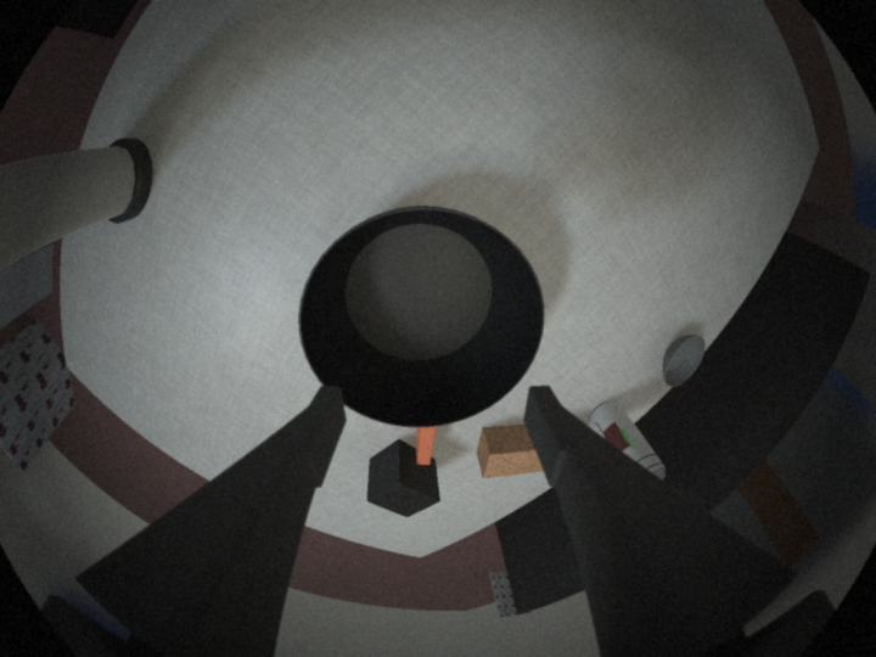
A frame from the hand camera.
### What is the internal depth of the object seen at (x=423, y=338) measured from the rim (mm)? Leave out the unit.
72

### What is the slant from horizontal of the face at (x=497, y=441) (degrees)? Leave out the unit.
90

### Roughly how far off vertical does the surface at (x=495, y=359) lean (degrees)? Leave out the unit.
15

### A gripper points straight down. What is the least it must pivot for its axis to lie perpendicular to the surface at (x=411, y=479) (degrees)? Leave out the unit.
90

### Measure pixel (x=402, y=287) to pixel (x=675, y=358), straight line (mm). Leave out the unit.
392

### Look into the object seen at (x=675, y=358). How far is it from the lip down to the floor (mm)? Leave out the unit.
21

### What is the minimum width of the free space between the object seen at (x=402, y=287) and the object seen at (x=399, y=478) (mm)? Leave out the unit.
99

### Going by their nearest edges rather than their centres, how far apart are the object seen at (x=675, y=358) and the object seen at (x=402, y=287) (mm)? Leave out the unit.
245

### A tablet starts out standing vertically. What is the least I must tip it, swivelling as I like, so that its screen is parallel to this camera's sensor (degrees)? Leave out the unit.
61

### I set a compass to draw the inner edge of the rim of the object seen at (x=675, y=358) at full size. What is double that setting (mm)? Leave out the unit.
82

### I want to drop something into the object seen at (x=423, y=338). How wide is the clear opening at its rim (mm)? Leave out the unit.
171

